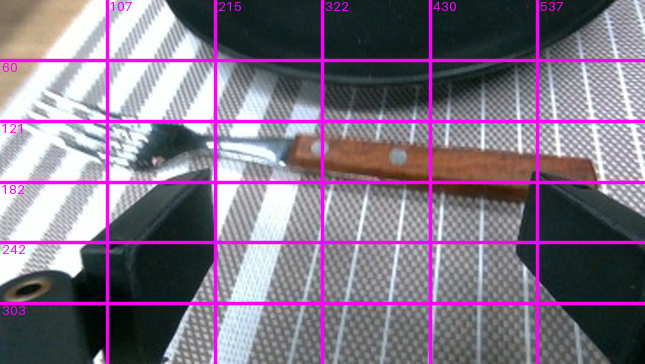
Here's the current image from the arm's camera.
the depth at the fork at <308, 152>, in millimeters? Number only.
140

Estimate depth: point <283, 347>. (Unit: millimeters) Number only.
115

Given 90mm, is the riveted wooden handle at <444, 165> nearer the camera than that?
No.

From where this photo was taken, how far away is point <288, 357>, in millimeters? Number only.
113

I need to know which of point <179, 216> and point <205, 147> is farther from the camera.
point <205, 147>

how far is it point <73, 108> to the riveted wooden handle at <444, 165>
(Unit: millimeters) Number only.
164

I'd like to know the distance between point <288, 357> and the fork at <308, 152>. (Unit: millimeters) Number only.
68

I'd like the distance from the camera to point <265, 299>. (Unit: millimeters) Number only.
122

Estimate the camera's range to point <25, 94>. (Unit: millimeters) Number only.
185

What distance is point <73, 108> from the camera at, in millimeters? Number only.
176

